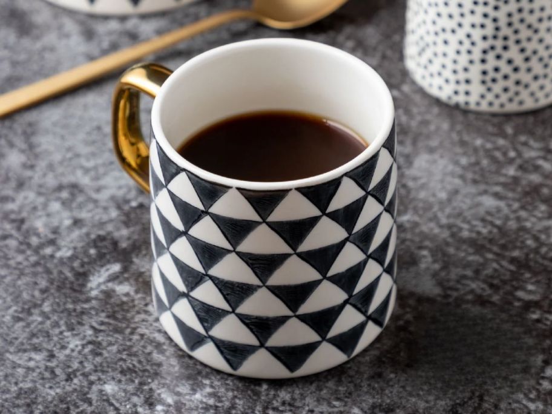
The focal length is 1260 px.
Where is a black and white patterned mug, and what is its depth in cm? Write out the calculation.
Pixel: (266, 232)
Endpoints: (234, 43), (299, 375)
Size in the image = √((299 - 234)² + (375 - 43)²) = 338 px
Actual size ≈ 11.4 cm
Distance from the camera = focal length · actual size / size in the image = 1260 · 11.4 / 338 = 42.5 cm
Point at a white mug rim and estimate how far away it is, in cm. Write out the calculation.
Pixel: (271, 185)
Endpoints: (151, 120), (393, 114)
Size in the image = √((393 - 151)² + (120 - 114)²) = 242 px
Actual size ≈ 7.9 cm
Distance from the camera = focal length · actual size / size in the image = 1260 · 7.9 / 242 = 41.1 cm
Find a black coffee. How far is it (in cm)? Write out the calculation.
Pixel: (273, 147)
Endpoints: (178, 151), (365, 143)
Size in the image = √((365 - 178)² + (151 - 143)²) = 187 px
Actual size ≈ 6.9 cm
Distance from the camera = focal length · actual size / size in the image = 1260 · 6.9 / 187 = 46.5 cm
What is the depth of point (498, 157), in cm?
54.1
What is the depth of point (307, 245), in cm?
40.2
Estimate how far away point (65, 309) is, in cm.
47.9
